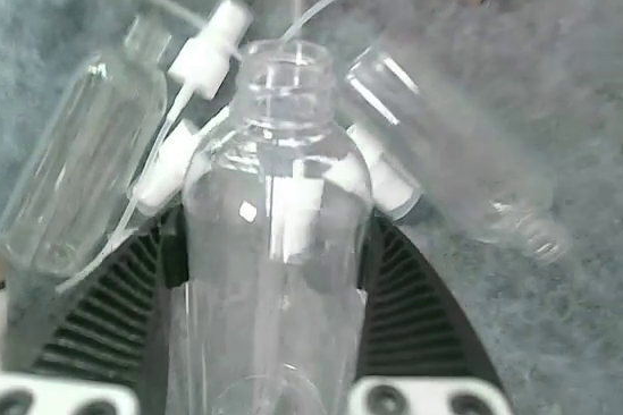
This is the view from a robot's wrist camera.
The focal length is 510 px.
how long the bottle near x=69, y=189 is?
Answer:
13.1cm
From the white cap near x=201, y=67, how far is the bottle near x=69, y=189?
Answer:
8.8cm
